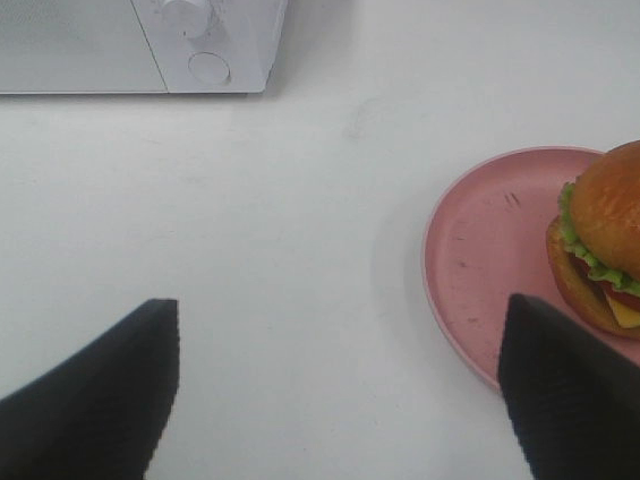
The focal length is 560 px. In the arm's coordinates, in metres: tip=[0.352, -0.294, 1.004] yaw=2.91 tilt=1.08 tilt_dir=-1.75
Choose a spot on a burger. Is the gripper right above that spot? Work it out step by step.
Burger: pixel (634, 236)
Where the gripper would land: below the picture
Offset right in the picture ~ 0.157 m
Offset up in the picture ~ 0.133 m
Picture right, in the arm's axes = (cos(yaw), sin(yaw)) = (cos(2.91), sin(2.91)) = (-0.973, 0.230)
Picture up, in the arm's axes = (-sin(yaw), cos(yaw)) = (-0.230, -0.973)
Move = offset right * picture right + offset up * picture up = 0.157 * (-0.973, 0.230) + 0.133 * (-0.230, -0.973) = (-0.183, -0.093) m
Goal = tip + move = (0.352, -0.294) + (-0.183, -0.093) = (0.169, -0.387) m
Distance to move = sqrt((-0.183)**2 + (-0.093)**2) = 0.205 m
Lined up (within 0.02 m)? 0.205 >= 0.02, so no
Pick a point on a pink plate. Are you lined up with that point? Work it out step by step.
Pink plate: pixel (487, 257)
Where the gripper would land: below the picture
Offset right in the picture ~ 0.092 m
Offset up in the picture ~ 0.171 m
Picture right, in the arm's axes = (cos(yaw), sin(yaw)) = (cos(2.91), sin(2.91)) = (-0.973, 0.230)
Picture up, in the arm's axes = (-sin(yaw), cos(yaw)) = (-0.230, -0.973)
Move = offset right * picture right + offset up * picture up = 0.092 * (-0.973, 0.230) + 0.171 * (-0.230, -0.973) = (-0.129, -0.145) m
Goal = tip + move = (0.352, -0.294) + (-0.129, -0.145) = (0.223, -0.439) m
Distance to move = sqrt((-0.129)**2 + (-0.145)**2) = 0.194 m
Lined up (within 0.02 m)? 0.194 >= 0.02, so no
